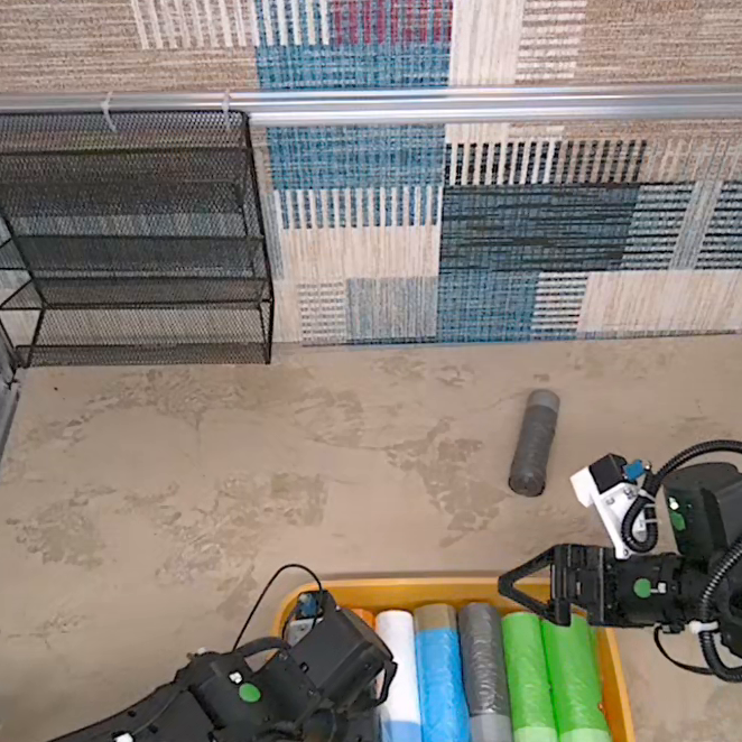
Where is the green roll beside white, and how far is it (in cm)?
(534, 724), 80.7 cm
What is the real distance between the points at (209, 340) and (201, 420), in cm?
15.0
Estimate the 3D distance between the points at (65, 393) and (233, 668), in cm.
71.3
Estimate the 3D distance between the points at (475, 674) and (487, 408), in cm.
41.5
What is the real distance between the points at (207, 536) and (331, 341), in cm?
36.6
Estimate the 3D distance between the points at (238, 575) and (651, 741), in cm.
48.7
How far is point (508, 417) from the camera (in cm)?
115.0
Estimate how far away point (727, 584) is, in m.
0.618
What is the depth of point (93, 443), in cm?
114.0
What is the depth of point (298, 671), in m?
0.629
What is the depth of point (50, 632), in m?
0.962
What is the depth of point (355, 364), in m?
1.223
